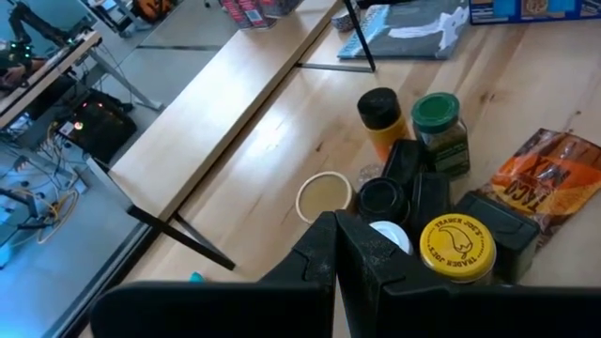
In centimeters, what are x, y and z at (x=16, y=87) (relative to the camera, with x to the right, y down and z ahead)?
(-220.6, -64.6, 232.1)

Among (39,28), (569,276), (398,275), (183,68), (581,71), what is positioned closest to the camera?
(398,275)

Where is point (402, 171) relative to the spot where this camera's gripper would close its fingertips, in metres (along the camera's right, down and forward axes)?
(0.090, -0.019, 0.194)

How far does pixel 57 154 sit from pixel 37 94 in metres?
0.77

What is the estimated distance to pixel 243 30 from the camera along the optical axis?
53.5 centimetres

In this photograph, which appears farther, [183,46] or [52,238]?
[183,46]

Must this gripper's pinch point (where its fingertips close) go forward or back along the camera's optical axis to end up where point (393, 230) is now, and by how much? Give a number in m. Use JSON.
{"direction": "forward", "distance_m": 0.137}

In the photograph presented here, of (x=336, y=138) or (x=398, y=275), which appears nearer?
(x=398, y=275)

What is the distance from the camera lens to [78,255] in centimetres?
218.9

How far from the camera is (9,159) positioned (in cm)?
278.8

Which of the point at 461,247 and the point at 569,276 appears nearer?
the point at 461,247

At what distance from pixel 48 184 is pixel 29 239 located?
0.56 metres

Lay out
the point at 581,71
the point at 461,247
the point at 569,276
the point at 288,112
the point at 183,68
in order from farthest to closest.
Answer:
1. the point at 183,68
2. the point at 288,112
3. the point at 581,71
4. the point at 569,276
5. the point at 461,247

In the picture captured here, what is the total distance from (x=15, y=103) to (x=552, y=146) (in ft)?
9.91

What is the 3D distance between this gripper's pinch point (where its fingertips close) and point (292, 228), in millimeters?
327

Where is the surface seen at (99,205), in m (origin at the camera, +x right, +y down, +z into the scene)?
(-1.672, 0.277, 2.477)

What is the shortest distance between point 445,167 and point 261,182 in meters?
0.29

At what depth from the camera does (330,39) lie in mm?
669

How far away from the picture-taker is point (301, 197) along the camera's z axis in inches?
11.98

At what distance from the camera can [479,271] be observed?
203 millimetres

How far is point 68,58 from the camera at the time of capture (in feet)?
7.55

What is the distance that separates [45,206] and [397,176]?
3506 millimetres

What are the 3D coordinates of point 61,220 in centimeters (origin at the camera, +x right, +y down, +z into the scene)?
(-211.4, 42.8, 263.7)

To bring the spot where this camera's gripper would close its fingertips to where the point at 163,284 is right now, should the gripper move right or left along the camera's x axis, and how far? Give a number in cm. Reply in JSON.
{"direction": "left", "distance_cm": 2.6}

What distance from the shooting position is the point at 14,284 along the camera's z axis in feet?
7.83

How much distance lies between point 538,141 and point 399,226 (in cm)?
19.8

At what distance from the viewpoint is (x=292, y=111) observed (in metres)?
0.59
